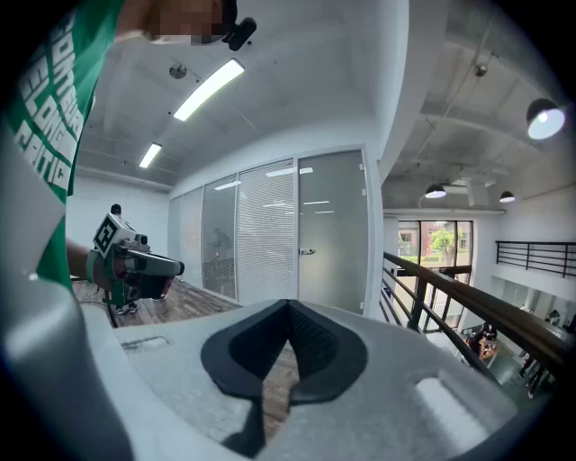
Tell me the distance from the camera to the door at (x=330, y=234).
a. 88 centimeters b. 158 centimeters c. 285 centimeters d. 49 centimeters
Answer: b
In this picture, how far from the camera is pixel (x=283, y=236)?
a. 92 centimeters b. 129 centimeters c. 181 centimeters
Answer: c
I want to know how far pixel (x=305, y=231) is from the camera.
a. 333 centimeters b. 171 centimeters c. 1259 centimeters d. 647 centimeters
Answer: b
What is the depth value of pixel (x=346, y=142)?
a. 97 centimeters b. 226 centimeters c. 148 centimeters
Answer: c
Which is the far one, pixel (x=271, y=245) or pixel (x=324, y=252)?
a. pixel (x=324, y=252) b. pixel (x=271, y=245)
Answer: b
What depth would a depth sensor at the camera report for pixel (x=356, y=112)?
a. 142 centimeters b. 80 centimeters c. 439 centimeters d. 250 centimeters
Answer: a
